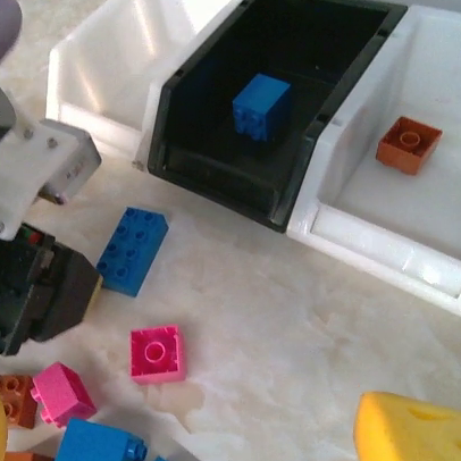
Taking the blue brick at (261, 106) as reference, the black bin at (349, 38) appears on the right side in the photo.
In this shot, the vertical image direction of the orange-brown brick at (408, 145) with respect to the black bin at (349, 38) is down.
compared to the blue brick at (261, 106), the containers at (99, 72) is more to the left in this shot.
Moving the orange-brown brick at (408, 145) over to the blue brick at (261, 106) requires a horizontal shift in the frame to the left.
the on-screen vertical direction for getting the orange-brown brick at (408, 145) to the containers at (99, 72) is up
